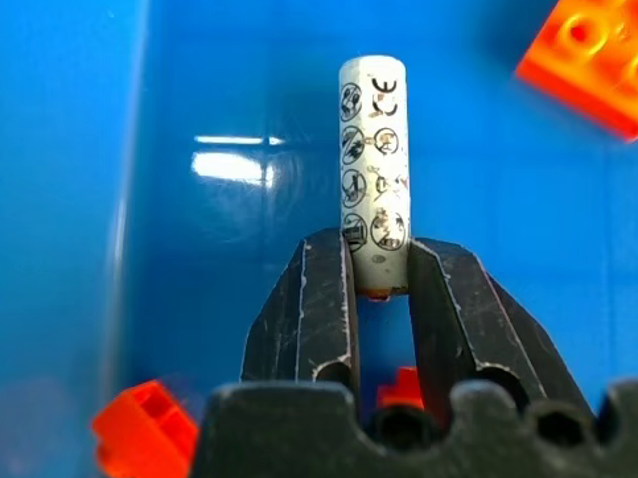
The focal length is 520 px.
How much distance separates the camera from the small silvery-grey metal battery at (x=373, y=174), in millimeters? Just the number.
110
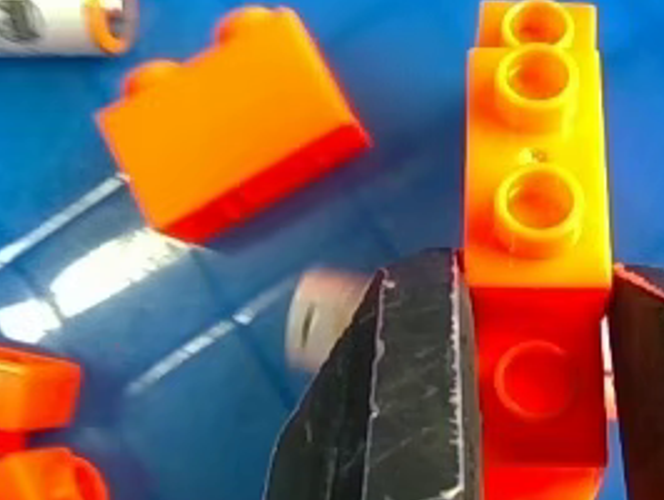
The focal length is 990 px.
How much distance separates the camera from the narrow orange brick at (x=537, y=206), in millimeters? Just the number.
110
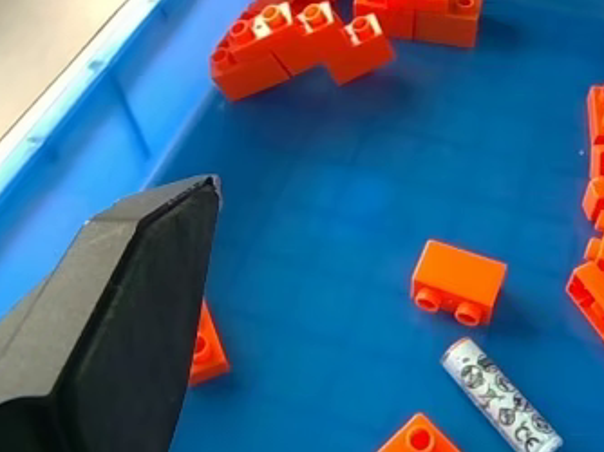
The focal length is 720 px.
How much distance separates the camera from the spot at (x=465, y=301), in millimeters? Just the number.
241
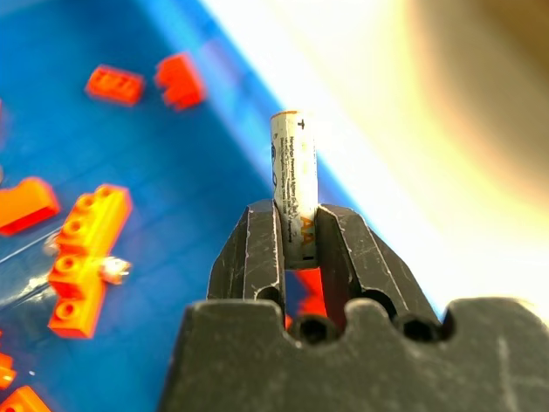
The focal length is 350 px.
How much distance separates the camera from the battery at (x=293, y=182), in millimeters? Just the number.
102
